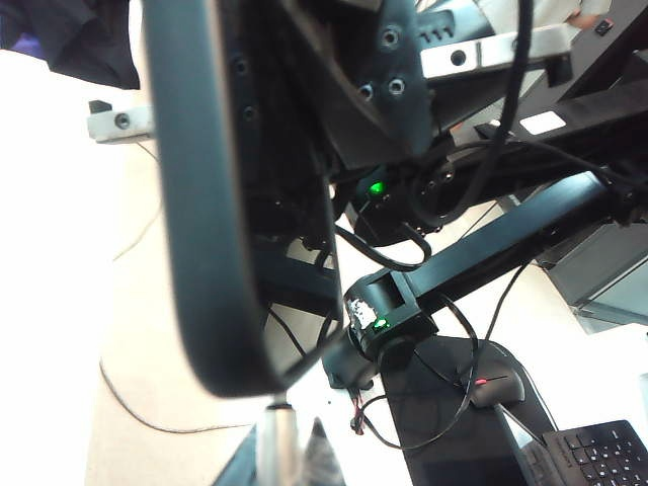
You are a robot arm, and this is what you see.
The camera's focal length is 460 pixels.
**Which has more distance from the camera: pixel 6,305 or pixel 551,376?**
pixel 551,376

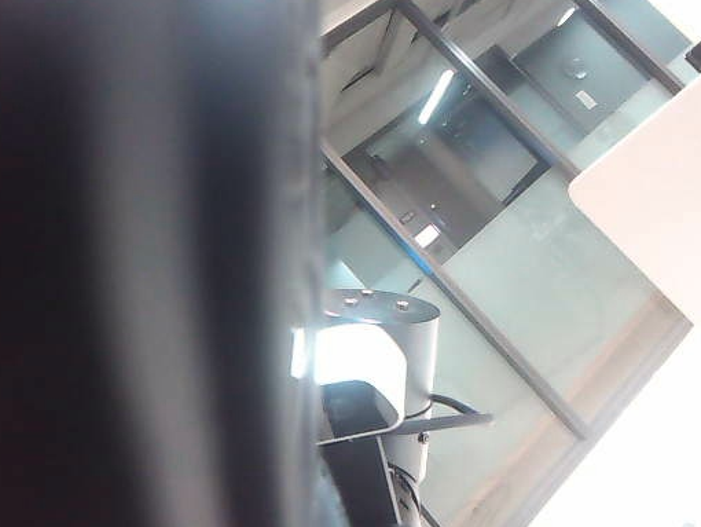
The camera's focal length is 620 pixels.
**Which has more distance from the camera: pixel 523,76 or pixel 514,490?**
pixel 523,76

